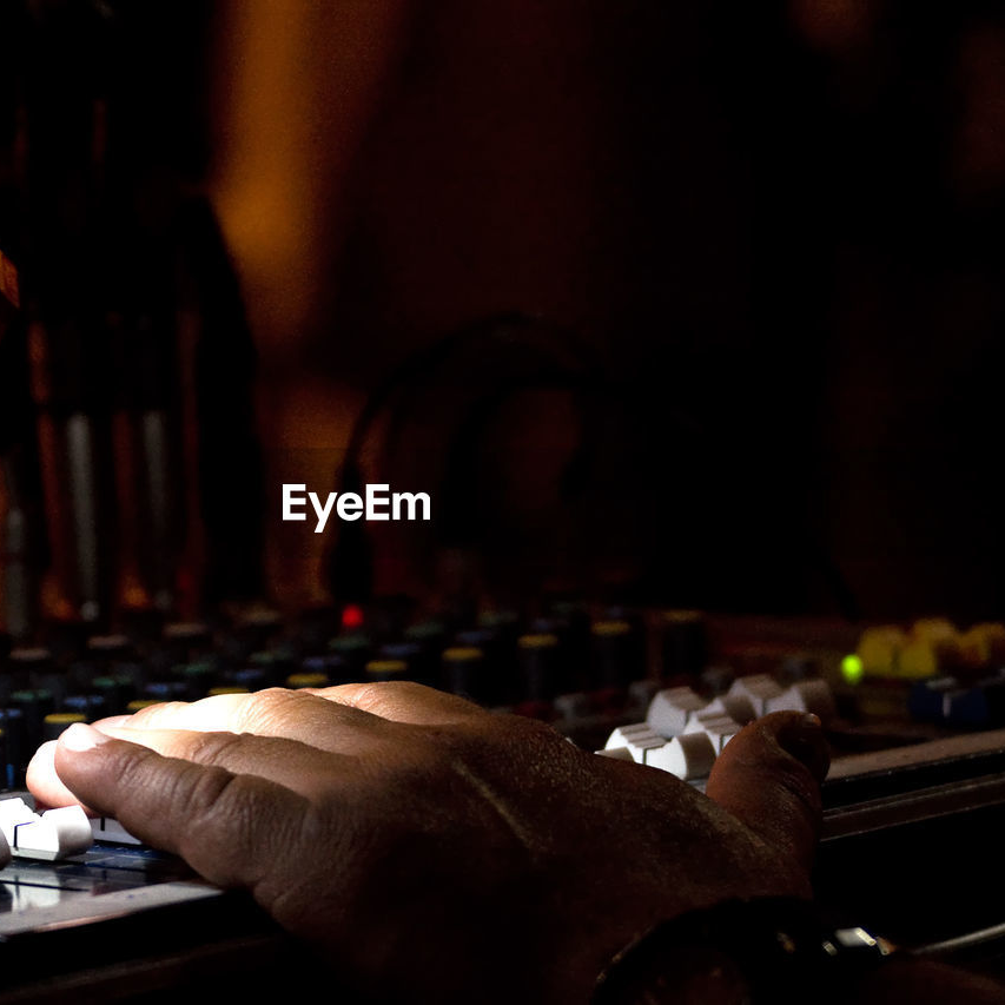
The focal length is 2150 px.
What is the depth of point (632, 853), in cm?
52.5
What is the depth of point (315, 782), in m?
0.513
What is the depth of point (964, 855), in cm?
65.5
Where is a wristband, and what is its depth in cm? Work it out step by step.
Position in the image: (745, 956)
Edge pixels: (606, 967), (886, 944)
Apparent span = √((886 − 606)² + (967 − 944)²) = 281 px
Real span ≈ 6.5 cm
Depth = focal length × real span / apparent span = 2150 × 6.5 / 281 = 49.7 cm
